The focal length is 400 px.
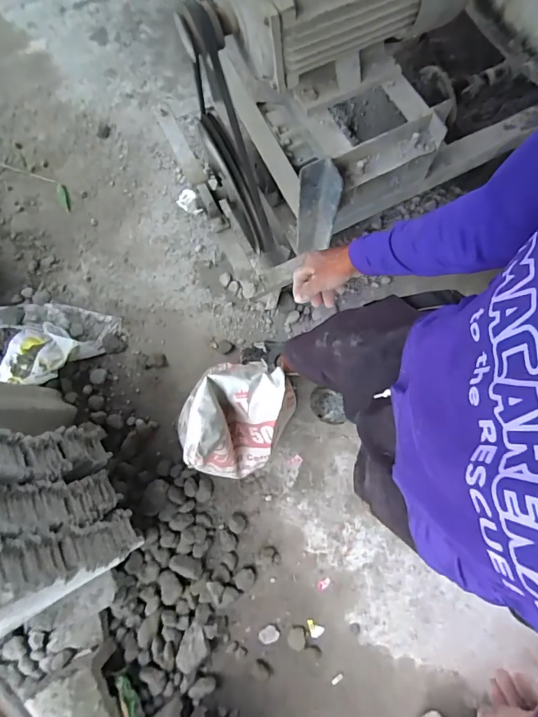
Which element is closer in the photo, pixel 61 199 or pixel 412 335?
pixel 412 335

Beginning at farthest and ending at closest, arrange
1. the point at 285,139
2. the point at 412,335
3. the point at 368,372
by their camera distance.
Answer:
the point at 285,139
the point at 368,372
the point at 412,335

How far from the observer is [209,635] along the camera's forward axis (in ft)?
4.323

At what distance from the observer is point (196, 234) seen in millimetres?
1459

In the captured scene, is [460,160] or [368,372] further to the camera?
[460,160]

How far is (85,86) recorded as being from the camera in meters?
1.529

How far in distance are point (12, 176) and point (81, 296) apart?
21.94 inches

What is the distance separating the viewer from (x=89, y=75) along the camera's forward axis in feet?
5.303

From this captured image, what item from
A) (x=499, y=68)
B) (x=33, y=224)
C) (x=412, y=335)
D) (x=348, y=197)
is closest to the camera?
(x=412, y=335)

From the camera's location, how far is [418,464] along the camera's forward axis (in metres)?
0.384

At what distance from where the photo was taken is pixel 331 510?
4.451ft

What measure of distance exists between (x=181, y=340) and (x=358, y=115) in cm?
92.3

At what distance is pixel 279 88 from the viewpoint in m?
0.639

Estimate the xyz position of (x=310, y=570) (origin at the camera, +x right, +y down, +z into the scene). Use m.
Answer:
(0.145, 0.624, 1.334)

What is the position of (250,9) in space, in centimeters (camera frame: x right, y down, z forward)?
(-2.9, -53.3, 53.5)

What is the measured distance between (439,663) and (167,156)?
1.925m

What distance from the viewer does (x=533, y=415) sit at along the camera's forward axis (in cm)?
22.9

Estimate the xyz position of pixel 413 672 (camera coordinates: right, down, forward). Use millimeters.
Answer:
(443, 902, 1296)

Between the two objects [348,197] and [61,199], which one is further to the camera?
[61,199]

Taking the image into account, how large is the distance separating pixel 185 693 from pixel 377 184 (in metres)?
1.445

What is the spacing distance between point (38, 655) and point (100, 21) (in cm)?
230.3

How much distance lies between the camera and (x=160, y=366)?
140.7 centimetres

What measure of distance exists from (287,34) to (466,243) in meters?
0.441
